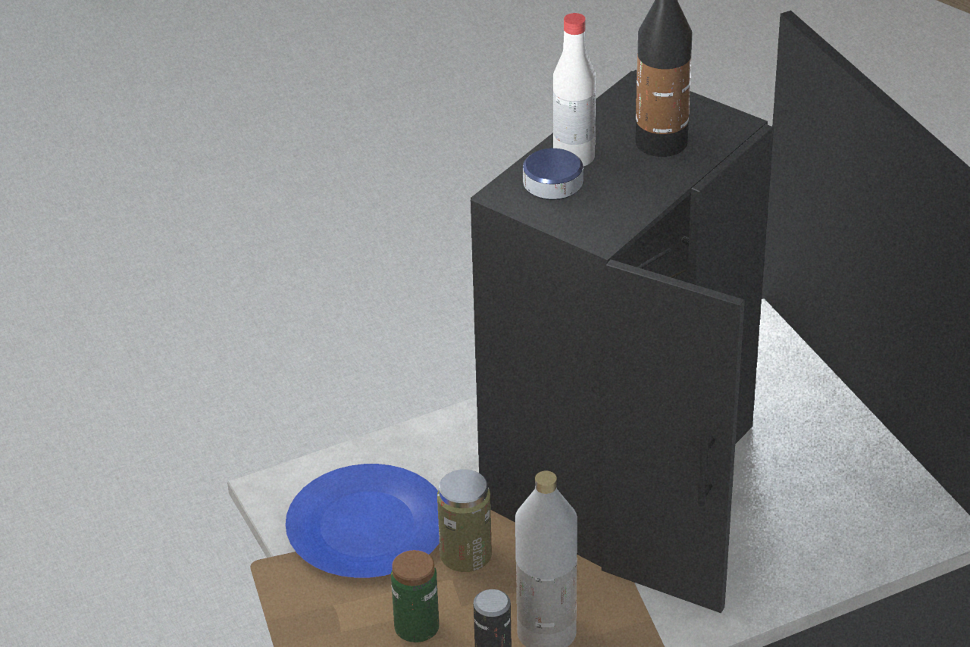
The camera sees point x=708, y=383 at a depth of 317 centimeters.
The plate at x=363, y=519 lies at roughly 360 centimeters from the camera.
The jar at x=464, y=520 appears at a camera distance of 344 centimeters.
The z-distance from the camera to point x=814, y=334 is 388 centimeters.
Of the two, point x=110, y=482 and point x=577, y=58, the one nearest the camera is point x=577, y=58.
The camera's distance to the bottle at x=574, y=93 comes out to 323 centimeters.
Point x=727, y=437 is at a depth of 321 centimeters.
